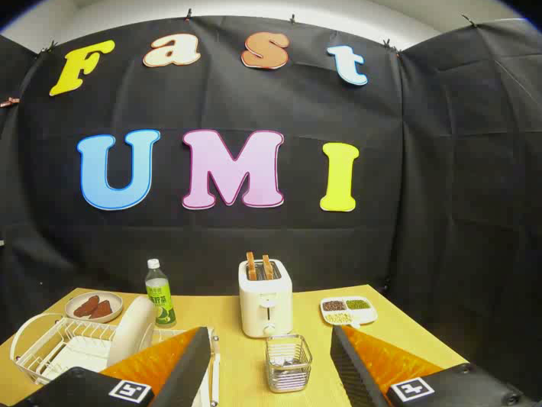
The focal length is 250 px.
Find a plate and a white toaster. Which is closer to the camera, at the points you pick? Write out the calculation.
Plate: pixel (111, 296), depth: about 66.6 cm
White toaster: pixel (263, 294), depth: about 52.3 cm
Compare the depths: 52.3 < 66.6
Answer: white toaster
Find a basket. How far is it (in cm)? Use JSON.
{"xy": [287, 350], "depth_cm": 42.9}
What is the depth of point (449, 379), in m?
0.059
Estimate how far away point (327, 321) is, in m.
0.619
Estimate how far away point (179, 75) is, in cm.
70.4
